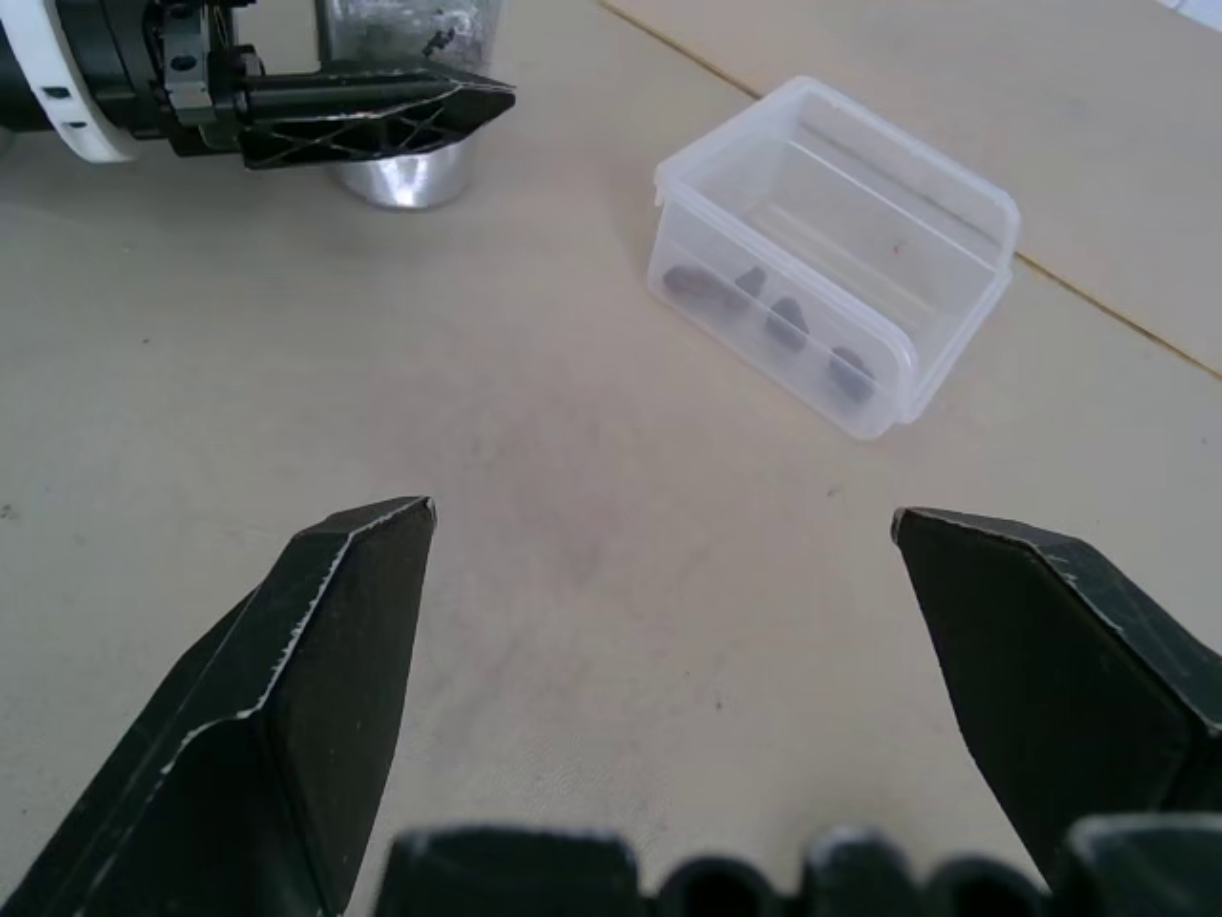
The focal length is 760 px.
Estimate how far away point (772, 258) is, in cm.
22.4
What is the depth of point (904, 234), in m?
0.28
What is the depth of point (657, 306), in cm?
26.2
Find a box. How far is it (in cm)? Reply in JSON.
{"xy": [825, 243], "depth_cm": 29.5}
